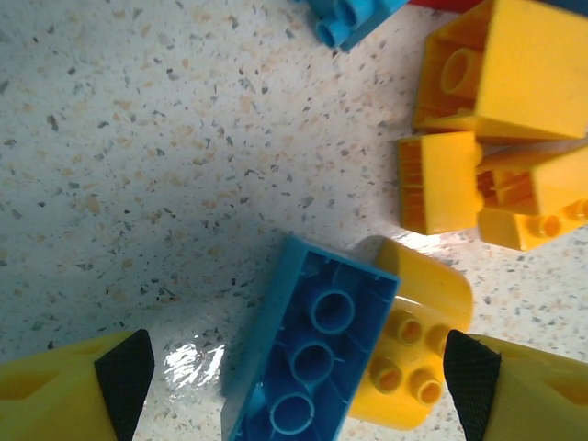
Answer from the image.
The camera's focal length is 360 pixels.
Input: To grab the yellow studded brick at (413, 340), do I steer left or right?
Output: Right.
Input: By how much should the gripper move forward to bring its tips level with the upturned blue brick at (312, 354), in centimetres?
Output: 1.2 cm.
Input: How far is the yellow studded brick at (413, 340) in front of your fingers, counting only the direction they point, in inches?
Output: 0.6 in.
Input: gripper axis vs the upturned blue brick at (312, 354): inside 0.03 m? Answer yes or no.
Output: Yes.
